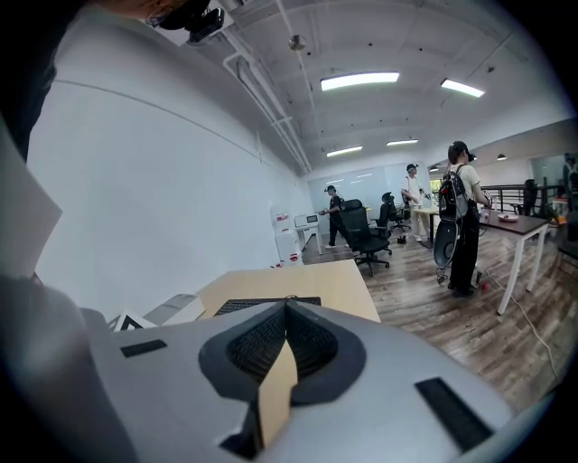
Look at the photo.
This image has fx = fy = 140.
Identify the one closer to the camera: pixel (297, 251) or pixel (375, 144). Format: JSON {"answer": "pixel (297, 251)"}
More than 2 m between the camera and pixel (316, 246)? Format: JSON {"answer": true}
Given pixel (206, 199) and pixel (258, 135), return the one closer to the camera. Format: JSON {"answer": "pixel (206, 199)"}
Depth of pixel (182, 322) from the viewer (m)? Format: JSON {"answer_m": 0.41}
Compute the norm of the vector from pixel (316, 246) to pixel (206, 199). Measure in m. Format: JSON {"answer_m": 3.38}
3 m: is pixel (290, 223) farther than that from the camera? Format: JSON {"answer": false}
